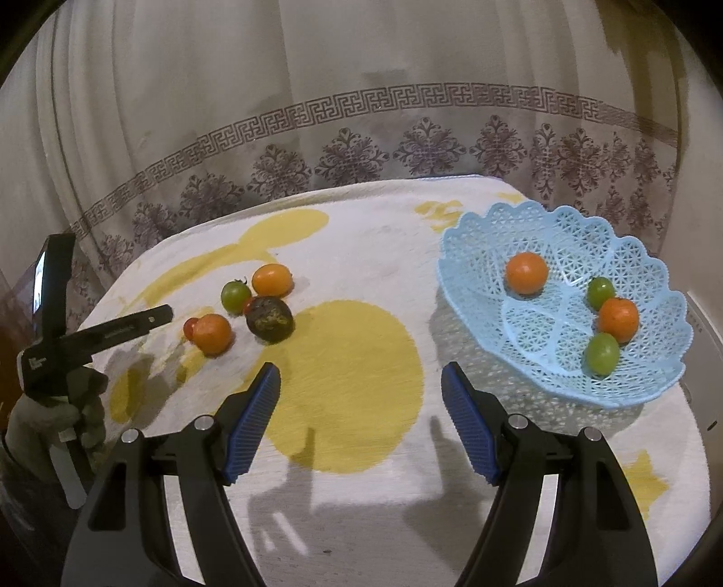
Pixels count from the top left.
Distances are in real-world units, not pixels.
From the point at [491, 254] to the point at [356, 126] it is 38.3 centimetres.
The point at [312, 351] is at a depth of 22.3 centimetres.
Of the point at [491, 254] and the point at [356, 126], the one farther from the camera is the point at [356, 126].
